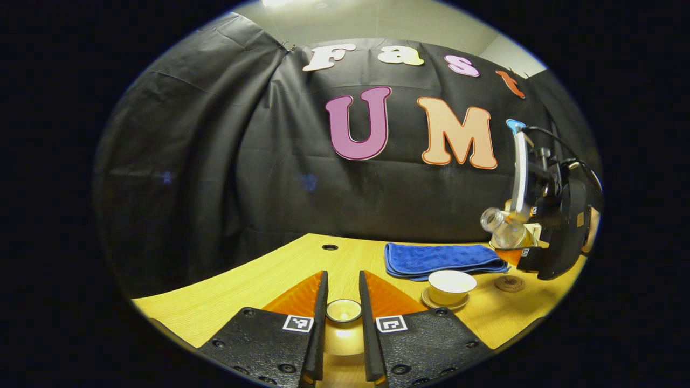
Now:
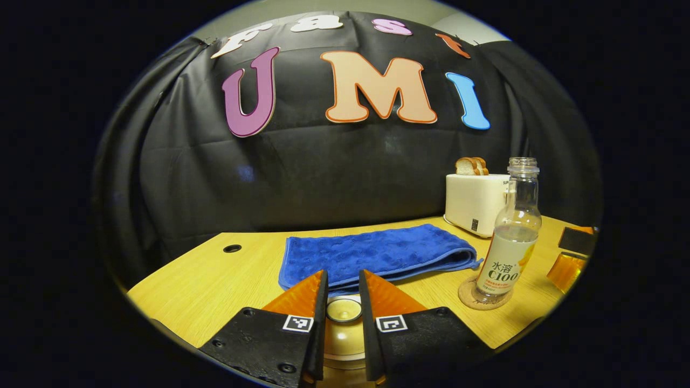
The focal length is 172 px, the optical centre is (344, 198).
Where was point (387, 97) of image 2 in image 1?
[464, 146]
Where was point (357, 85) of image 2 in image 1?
[444, 133]
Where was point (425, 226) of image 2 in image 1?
[477, 246]
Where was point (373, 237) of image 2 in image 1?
[445, 249]
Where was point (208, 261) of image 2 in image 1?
[312, 254]
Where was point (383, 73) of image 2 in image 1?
[462, 123]
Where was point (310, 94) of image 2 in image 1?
[408, 134]
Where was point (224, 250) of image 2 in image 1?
[322, 247]
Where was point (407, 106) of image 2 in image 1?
[477, 154]
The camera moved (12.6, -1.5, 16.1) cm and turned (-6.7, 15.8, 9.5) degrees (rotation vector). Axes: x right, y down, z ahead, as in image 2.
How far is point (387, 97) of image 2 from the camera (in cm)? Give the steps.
Match in image 1: (464, 146)
Lens distortion: too large to triangulate
Depth by eye ≈ 40.7 cm
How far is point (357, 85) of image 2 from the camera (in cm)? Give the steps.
Match in image 1: (444, 133)
Lens distortion: too large to triangulate
Depth by eye ≈ 38.6 cm
